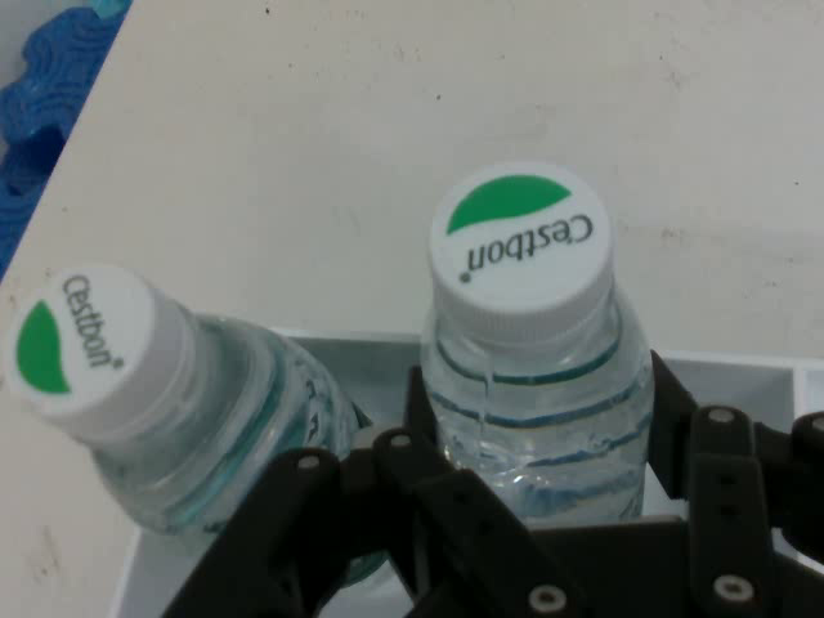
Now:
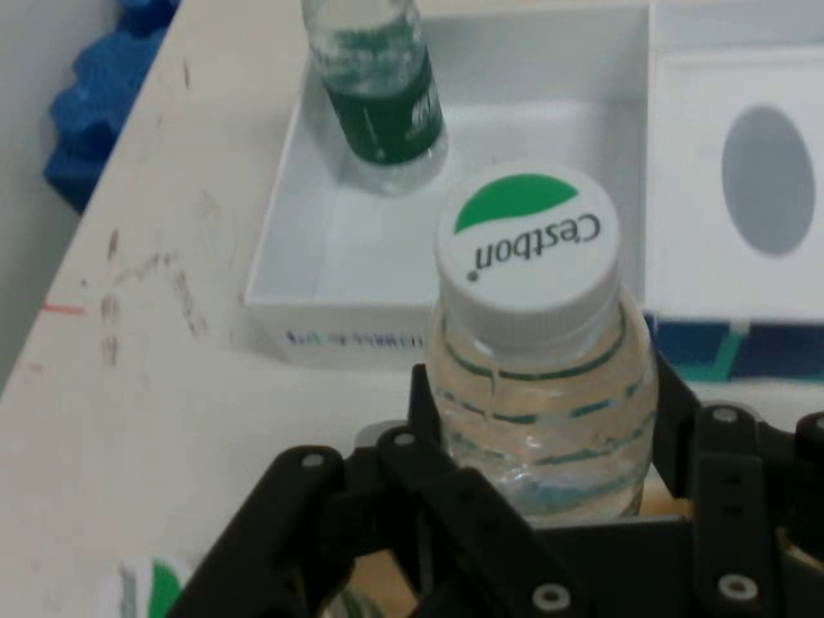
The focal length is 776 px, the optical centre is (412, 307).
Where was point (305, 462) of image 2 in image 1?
on the gripper
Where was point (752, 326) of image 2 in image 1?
out of view
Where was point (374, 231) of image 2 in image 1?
out of view
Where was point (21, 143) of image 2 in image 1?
out of view
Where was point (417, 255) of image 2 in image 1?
out of view
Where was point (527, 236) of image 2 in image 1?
moved
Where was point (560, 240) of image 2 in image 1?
moved
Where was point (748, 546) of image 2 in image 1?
on the gripper
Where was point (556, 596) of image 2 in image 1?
on the gripper
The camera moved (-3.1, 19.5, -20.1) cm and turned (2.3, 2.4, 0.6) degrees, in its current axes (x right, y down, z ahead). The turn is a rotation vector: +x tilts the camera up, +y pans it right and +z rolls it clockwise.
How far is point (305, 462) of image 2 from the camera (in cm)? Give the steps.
Same point in image 1: it moves with the camera, so can't triangulate
Depth ≈ 13.9 cm
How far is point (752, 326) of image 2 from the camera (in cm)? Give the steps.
Same point in image 1: out of view, so can't triangulate
Depth ≈ 34.4 cm
